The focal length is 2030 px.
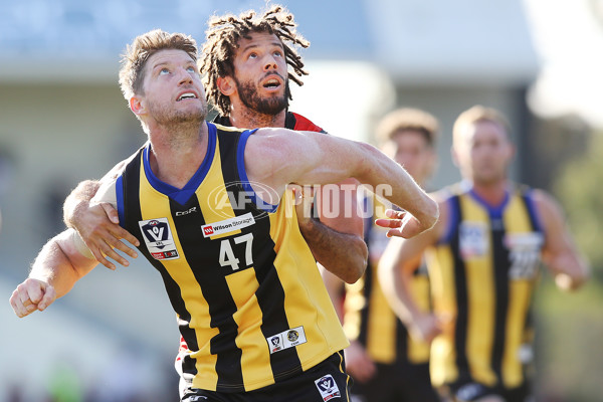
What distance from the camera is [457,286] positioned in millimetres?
16812

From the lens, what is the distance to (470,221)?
16891mm

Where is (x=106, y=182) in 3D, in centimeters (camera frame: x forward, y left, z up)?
(1011, 97, 9)

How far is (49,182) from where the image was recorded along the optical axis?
128 feet

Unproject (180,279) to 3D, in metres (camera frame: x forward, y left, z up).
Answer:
(10.05, 0.60, -0.39)

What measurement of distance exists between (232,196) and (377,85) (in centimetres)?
4403

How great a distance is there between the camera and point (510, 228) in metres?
16.8

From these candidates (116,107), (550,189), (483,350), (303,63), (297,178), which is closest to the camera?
(297,178)

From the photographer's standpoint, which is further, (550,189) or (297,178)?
(550,189)

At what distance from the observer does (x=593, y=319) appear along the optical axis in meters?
55.0

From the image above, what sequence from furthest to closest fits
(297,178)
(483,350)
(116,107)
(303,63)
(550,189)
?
(550,189) → (116,107) → (483,350) → (303,63) → (297,178)

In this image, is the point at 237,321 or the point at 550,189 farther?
the point at 550,189

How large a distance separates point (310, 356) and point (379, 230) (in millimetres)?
7646

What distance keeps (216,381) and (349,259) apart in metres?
1.07

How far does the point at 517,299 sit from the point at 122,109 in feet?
83.3

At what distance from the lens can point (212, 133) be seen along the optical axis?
990cm

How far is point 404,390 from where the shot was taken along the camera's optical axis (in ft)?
55.9

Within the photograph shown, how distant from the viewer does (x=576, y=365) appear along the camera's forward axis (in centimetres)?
5378

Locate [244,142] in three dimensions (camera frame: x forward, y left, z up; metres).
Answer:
(9.70, 0.27, 0.28)

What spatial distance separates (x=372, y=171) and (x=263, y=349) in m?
1.06

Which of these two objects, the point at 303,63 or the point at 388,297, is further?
the point at 388,297

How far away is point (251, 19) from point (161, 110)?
1.58 metres

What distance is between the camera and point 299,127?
1113cm
